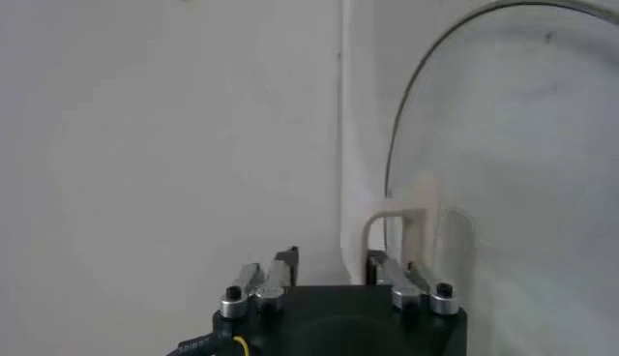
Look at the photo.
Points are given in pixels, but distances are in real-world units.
1. distance from the spot at (568,77) to the spot at (70,267)?
72.6 cm.
2. In this picture, how far from the camera is the spot at (568,77)?
13.1 cm.
3. Let me know the depth of the spot at (561,121).
13.5 cm.
4. Do you think the spot at (589,218) or the spot at (121,69) is closer to the camera?
The spot at (589,218).
5. What is the Euclidean distance between the spot at (561,121) and the spot at (589,218)?
4.2 cm.
6. How much is the distance from the spot at (309,231) to the spot at (124,103)?
38.2 cm.
7. Give me the depth of the spot at (70,267).
56.8 cm.
